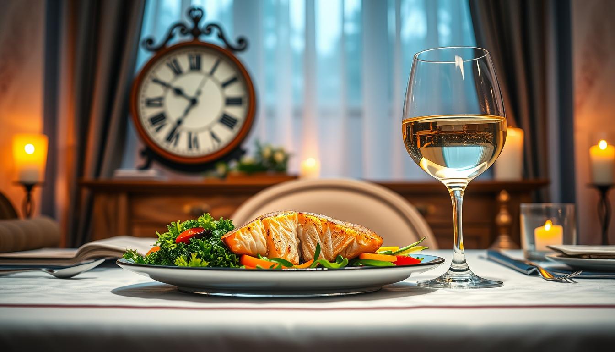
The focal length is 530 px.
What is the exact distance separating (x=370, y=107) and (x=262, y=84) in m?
0.55

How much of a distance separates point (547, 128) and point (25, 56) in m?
2.50

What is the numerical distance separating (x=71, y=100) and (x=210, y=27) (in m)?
0.83

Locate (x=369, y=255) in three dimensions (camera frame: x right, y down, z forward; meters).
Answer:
(0.05, 0.07, 0.47)

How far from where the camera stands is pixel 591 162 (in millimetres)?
2137

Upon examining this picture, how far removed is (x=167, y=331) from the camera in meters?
0.33

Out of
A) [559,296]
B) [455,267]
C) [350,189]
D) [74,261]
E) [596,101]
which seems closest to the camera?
[559,296]

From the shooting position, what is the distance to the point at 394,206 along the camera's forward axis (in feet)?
3.79

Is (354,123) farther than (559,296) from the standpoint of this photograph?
Yes

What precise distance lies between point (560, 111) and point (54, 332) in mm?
2676

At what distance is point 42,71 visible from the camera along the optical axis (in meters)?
2.52

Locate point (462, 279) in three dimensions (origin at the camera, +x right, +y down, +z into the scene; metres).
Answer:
(0.15, 0.10, 0.51)

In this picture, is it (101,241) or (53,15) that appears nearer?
(101,241)

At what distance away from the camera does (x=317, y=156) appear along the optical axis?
105 inches

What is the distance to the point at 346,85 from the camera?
267cm

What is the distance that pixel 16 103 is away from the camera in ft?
8.14

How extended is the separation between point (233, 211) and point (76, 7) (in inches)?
58.0

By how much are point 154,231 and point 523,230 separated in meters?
1.59

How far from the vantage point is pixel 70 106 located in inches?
106

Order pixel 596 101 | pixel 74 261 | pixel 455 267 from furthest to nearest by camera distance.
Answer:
pixel 596 101 > pixel 74 261 > pixel 455 267

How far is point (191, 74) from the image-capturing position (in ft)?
8.08

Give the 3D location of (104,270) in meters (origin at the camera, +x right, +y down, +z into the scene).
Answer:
(-0.27, 0.12, 0.70)

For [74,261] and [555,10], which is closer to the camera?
[74,261]
